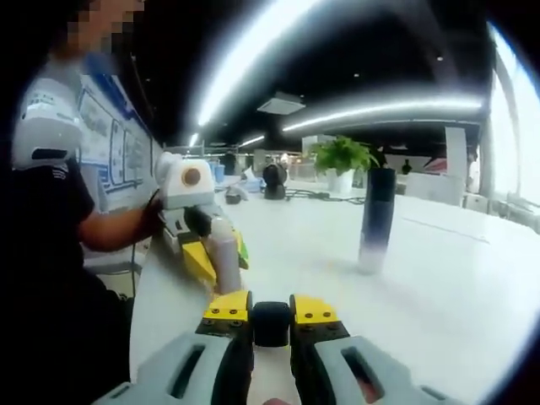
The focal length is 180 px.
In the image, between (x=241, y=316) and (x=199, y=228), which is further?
(x=199, y=228)

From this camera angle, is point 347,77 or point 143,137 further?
point 143,137

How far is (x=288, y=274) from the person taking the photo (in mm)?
199

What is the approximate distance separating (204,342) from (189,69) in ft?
11.189

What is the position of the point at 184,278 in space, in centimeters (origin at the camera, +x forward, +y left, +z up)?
(17.5, 10.9, -8.3)

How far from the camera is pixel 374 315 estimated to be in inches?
4.75

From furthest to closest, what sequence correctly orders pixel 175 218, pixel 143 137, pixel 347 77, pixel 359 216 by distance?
pixel 143 137 → pixel 347 77 → pixel 359 216 → pixel 175 218

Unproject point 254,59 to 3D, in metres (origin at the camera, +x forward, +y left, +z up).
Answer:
(2.078, 0.379, 2.323)

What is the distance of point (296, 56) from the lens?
6.555ft

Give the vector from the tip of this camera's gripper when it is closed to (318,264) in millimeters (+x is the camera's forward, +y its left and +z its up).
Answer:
(93, -41, -19)

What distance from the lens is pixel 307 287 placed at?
17.3 centimetres

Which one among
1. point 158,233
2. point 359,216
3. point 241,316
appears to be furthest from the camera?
point 359,216

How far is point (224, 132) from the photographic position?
5008 mm

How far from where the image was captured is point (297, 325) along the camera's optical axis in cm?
7.2

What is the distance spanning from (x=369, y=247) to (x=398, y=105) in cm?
403.4

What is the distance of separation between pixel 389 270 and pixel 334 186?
0.813 meters

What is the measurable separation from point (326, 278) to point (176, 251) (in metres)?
0.168

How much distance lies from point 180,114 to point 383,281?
16.813 ft

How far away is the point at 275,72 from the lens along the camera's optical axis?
2479 mm

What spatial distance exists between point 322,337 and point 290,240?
0.237 metres

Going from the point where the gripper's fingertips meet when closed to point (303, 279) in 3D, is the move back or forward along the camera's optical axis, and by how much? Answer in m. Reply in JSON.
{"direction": "forward", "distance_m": 0.060}

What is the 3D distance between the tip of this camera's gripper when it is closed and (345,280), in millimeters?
87

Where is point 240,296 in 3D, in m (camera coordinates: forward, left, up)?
(0.095, 0.022, -0.053)

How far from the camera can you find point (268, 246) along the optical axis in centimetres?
27.5

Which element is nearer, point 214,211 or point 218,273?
point 218,273

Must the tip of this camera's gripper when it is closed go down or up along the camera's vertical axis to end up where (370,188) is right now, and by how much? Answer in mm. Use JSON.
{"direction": "up", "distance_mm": 76}

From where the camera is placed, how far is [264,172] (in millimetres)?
696
